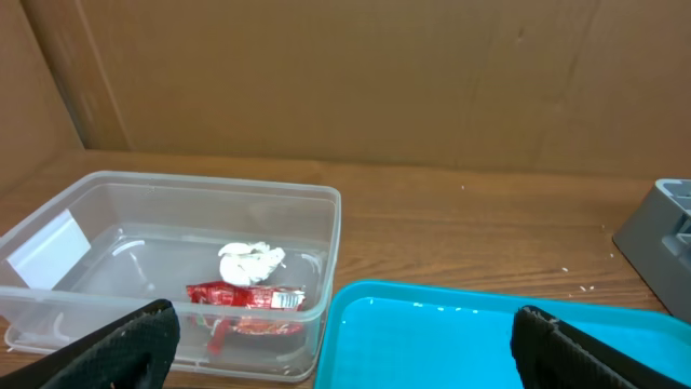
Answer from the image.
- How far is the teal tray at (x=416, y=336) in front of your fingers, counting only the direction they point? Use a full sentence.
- Depth-wise, along the approach, the teal tray lies in front of the fingers by 20.2 cm.
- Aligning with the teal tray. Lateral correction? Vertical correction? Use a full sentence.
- The in-plane displacement between the gripper axis and the teal tray amounts to 7.6 cm to the right and 23.1 cm down.
